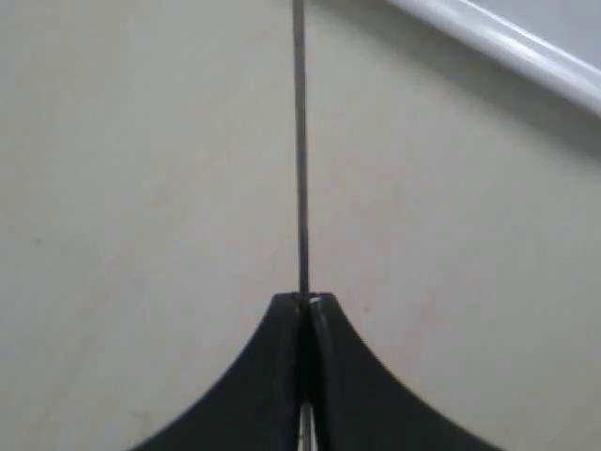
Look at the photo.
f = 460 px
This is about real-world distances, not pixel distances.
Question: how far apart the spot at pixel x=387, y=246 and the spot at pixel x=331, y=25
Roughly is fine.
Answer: Close to 11 centimetres.

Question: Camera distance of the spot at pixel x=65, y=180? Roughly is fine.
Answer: Its depth is about 25 centimetres.

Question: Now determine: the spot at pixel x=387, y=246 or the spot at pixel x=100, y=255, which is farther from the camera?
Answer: The spot at pixel x=100, y=255 lies farther out.

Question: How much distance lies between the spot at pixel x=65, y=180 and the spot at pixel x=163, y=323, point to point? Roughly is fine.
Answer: That's roughly 9 centimetres.

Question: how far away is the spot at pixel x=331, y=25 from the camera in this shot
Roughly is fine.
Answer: Roughly 21 centimetres from the viewpoint.

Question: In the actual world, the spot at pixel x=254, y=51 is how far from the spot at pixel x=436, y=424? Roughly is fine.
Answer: They're about 19 centimetres apart.

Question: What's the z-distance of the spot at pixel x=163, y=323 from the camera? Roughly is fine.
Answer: Estimated at 24 centimetres.

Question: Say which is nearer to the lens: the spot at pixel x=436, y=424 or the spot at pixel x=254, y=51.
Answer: Going with the spot at pixel x=436, y=424.

